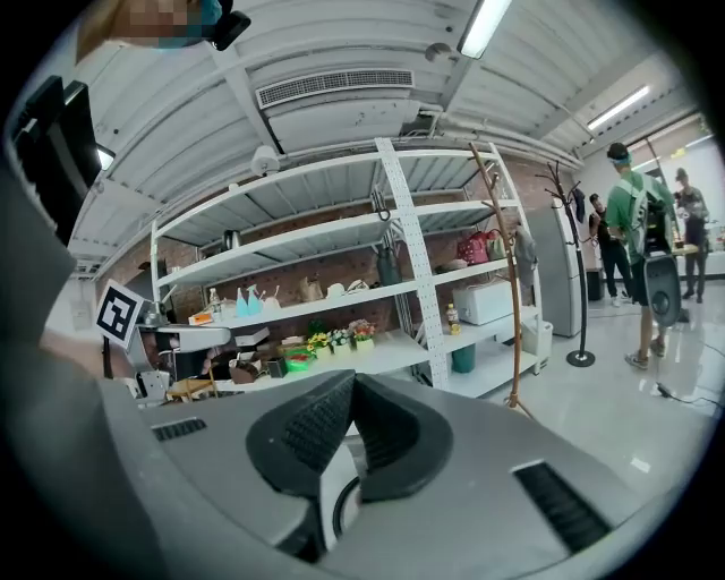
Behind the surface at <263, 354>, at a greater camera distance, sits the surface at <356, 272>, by 0.4 m.
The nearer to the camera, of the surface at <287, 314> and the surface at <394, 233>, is the surface at <287, 314>.
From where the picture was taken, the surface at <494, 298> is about 1.0 m away.
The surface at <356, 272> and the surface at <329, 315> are 0.5 m apart.
